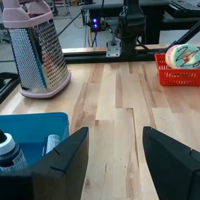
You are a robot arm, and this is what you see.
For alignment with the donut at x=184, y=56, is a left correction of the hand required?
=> no
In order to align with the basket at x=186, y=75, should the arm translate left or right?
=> For the basket at x=186, y=75, it's right.
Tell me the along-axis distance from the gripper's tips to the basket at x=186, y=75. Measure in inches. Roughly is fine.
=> The basket at x=186, y=75: 15 inches.
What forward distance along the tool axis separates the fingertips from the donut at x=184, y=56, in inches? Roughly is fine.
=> 15 inches from the fingertips.
